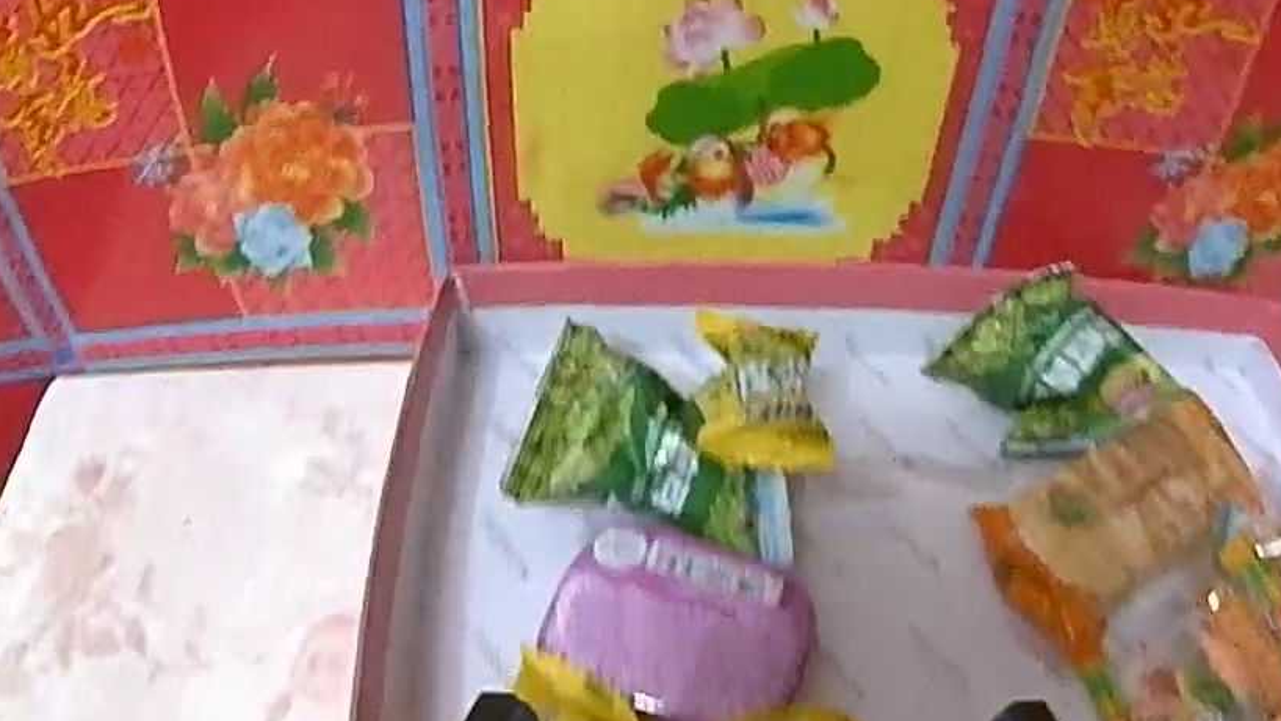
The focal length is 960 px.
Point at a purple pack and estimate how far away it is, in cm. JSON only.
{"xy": [680, 624], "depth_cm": 21.2}
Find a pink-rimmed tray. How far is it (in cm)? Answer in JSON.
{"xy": [382, 590], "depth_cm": 20.0}
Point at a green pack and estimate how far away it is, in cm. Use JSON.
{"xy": [1035, 348], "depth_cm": 26.4}
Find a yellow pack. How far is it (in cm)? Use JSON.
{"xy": [755, 389], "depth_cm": 23.0}
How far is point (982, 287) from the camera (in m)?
0.291
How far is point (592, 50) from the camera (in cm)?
22.0
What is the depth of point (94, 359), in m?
0.266
